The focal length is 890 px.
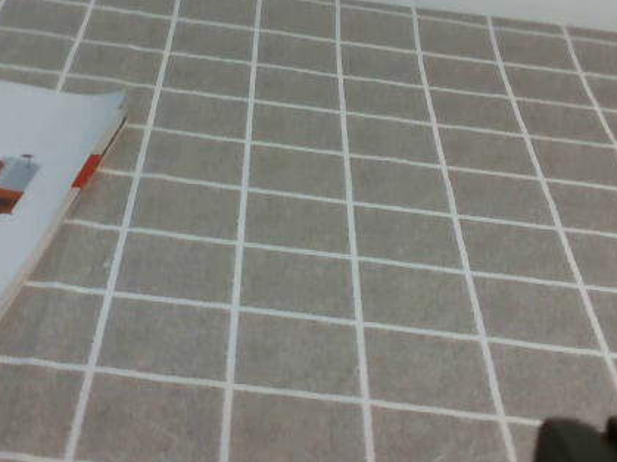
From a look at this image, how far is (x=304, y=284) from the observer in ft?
1.169

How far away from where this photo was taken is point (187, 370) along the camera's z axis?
12.21 inches

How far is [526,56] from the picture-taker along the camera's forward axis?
0.551 meters

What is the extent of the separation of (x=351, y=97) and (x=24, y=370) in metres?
0.248

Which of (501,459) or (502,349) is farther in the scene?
(502,349)

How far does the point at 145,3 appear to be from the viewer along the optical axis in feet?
1.714

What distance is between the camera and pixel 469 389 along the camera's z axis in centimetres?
32.9

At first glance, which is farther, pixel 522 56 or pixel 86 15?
pixel 522 56

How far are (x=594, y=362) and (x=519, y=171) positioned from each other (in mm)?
127

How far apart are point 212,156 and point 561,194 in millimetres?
168

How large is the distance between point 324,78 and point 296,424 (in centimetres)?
24.2

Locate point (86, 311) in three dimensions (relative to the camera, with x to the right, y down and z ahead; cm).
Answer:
(-8.2, 3.0, 32.3)

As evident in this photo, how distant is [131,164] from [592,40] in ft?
1.072

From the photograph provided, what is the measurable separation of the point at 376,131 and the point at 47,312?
0.205 meters

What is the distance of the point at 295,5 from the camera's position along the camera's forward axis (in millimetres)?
553

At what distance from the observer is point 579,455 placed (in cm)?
10.4

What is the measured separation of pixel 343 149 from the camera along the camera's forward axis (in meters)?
0.439

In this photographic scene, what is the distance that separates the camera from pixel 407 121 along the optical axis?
0.470 m

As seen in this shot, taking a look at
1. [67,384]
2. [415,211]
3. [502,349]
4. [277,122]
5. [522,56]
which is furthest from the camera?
[522,56]

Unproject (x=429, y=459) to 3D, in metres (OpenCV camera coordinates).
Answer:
(0.040, 0.076, 0.300)

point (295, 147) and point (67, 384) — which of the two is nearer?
point (67, 384)

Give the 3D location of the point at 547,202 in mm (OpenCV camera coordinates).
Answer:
(112, -13, 432)

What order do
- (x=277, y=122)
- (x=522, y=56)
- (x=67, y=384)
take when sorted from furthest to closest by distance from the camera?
(x=522, y=56), (x=277, y=122), (x=67, y=384)
